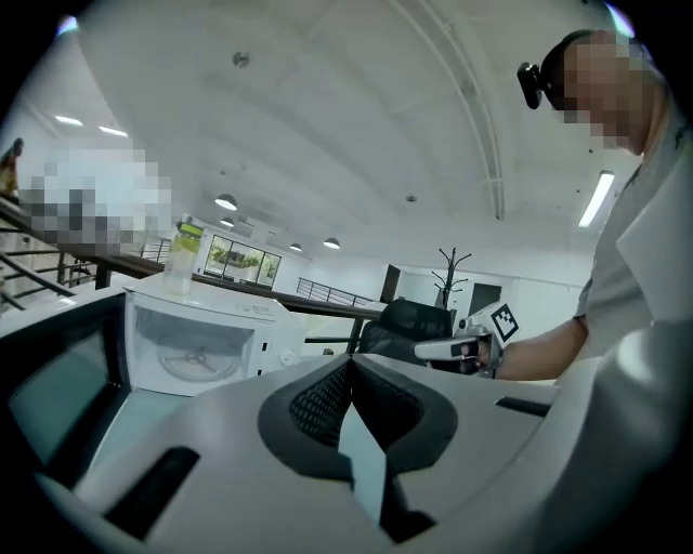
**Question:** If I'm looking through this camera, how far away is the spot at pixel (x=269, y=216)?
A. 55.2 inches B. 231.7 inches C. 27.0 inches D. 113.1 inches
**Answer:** B

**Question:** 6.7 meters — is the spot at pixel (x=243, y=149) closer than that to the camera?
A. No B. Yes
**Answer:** B

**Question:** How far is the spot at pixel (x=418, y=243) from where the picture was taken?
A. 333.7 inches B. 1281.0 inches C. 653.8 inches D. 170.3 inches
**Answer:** D

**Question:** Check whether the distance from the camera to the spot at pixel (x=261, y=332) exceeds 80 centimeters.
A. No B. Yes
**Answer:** A

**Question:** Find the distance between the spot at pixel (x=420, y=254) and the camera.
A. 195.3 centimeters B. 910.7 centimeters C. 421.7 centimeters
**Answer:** C

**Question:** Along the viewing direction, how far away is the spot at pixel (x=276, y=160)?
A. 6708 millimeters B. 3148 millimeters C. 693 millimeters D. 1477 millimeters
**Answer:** B

